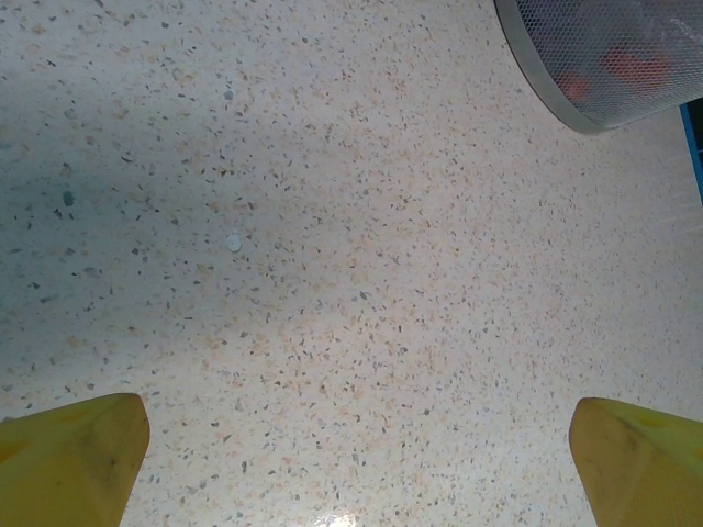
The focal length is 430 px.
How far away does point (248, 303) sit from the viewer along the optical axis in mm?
188

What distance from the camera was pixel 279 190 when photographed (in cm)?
20.7

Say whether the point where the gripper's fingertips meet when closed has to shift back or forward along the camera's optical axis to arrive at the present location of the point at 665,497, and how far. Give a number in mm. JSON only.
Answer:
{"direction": "back", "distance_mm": 27}

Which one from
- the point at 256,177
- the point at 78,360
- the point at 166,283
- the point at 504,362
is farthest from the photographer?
the point at 504,362

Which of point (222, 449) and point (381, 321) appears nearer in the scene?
point (222, 449)

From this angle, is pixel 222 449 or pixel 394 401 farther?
pixel 394 401

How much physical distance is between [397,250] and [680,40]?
0.810 feet

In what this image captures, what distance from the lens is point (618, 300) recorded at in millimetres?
382

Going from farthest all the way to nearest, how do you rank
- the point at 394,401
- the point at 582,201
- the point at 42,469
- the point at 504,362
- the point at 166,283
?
1. the point at 582,201
2. the point at 504,362
3. the point at 394,401
4. the point at 166,283
5. the point at 42,469

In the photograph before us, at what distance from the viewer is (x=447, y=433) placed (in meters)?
0.239

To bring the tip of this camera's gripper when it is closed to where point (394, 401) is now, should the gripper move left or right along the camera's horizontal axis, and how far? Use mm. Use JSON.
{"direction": "right", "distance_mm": 21}

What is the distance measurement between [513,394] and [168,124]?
9.94 inches

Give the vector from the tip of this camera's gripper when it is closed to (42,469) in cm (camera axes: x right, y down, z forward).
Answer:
(-4.8, -0.3, -2.9)

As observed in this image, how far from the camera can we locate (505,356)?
0.280m

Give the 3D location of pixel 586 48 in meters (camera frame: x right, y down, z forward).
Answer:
(0.176, -0.160, 0.317)

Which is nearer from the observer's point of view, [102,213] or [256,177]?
[102,213]

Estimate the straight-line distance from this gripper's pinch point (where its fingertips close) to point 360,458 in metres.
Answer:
0.127

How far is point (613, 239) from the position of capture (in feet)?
1.309

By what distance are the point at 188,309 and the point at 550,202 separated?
0.969 feet

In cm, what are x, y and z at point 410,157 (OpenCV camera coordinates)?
(3.6, -6.5, 26.3)

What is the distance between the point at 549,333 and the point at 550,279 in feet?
0.137

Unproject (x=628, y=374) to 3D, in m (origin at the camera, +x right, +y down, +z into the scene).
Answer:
(0.242, 0.098, 0.368)

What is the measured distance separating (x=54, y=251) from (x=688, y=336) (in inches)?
22.35

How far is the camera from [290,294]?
7.88 inches

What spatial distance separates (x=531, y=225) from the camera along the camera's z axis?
0.324 metres

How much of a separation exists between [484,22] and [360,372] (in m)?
0.297

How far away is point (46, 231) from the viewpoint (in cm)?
15.1
